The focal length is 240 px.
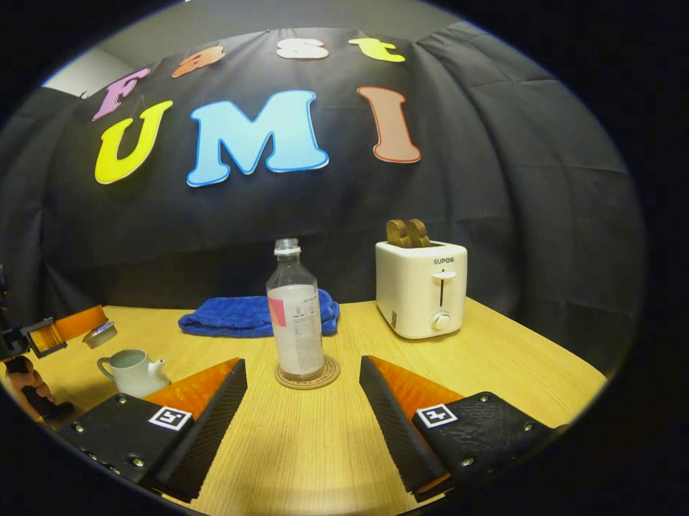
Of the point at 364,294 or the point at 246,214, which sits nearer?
the point at 246,214

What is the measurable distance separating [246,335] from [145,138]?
0.655 metres

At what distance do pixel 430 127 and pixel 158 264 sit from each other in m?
0.850

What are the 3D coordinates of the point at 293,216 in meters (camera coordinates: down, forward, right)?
(-0.102, 0.476, -0.107)

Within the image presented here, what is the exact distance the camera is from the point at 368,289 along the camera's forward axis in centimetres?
52.8

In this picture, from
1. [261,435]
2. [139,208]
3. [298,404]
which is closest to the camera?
[261,435]

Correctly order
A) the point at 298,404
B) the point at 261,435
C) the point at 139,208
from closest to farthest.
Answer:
the point at 261,435
the point at 298,404
the point at 139,208

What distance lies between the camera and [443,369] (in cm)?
23.8

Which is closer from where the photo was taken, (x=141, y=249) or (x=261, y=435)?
(x=261, y=435)

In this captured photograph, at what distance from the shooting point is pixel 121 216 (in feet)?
1.314

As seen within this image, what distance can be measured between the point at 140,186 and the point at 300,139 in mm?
449

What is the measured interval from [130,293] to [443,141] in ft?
3.432

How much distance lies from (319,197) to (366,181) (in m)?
0.117

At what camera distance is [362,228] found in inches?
19.85

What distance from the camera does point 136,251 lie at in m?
0.430

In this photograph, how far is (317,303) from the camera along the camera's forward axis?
0.228 metres

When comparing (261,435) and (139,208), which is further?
(139,208)

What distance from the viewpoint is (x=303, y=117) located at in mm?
446

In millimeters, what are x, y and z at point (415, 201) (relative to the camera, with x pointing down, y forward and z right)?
(-153, 517, 174)

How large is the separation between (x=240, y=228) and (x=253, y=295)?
181mm

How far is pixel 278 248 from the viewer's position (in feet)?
0.733

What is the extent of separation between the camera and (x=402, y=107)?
0.488 meters

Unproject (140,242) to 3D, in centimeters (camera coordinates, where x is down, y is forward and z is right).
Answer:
(-5.4, 42.6, -53.6)
